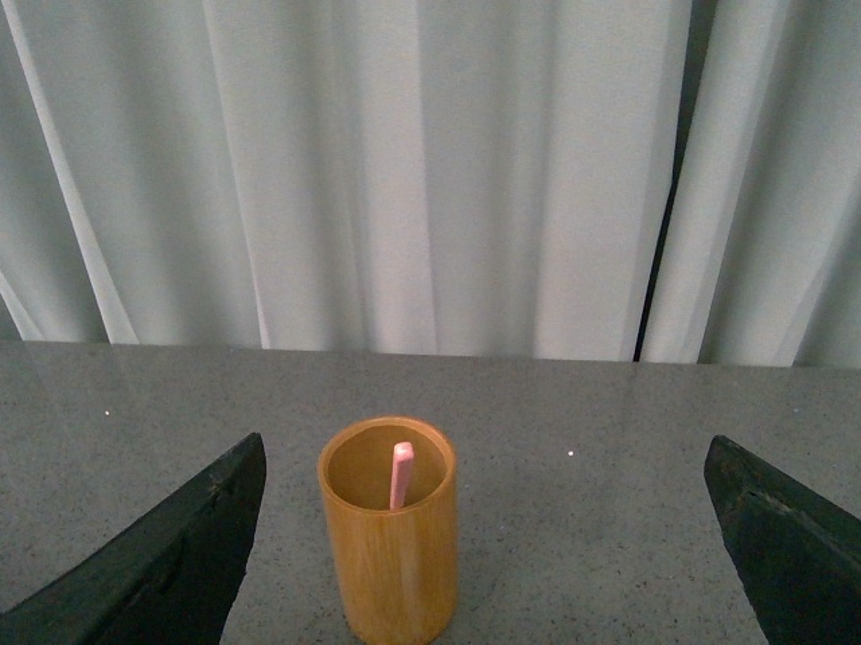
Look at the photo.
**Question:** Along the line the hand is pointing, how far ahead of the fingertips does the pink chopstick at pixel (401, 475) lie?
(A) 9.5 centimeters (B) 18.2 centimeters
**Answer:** (A) 9.5 centimeters

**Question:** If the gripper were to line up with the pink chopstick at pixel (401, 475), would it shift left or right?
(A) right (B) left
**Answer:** (B) left

